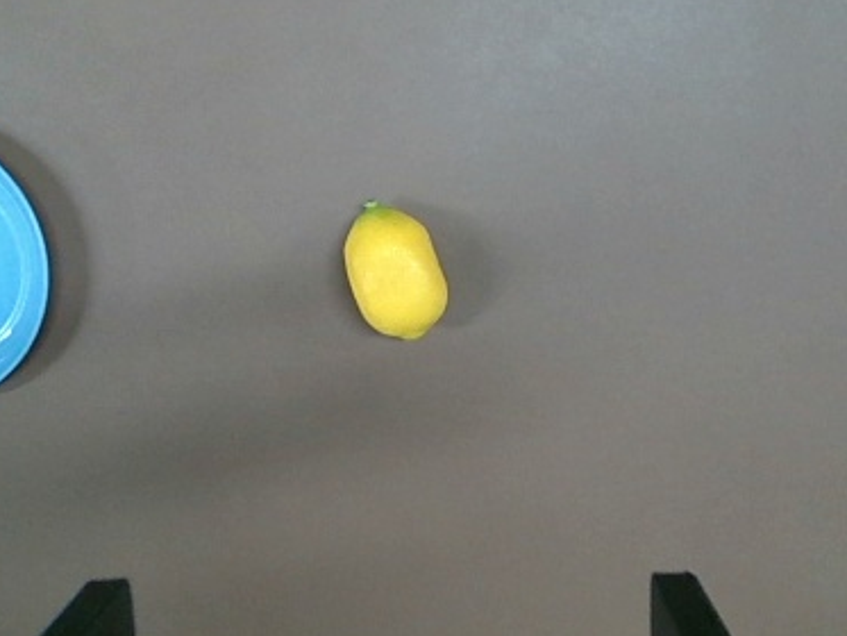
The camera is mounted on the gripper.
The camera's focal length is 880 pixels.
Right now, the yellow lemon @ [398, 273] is 15 in from the gripper tips.
